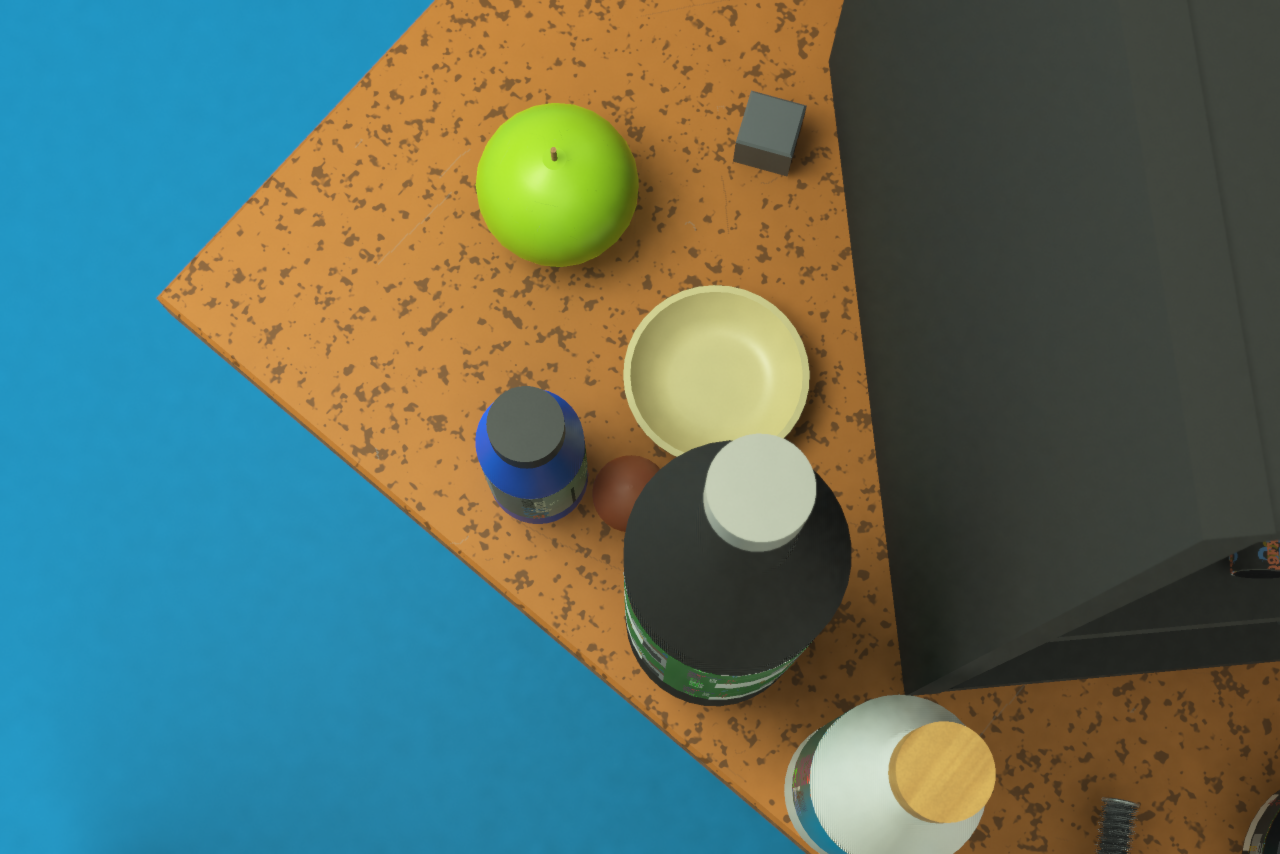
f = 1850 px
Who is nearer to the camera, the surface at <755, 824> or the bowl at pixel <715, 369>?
the bowl at pixel <715, 369>
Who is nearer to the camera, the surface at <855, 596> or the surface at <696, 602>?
the surface at <696, 602>
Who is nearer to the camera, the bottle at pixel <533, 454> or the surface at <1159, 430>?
the surface at <1159, 430>
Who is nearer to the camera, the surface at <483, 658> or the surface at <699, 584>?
the surface at <699, 584>
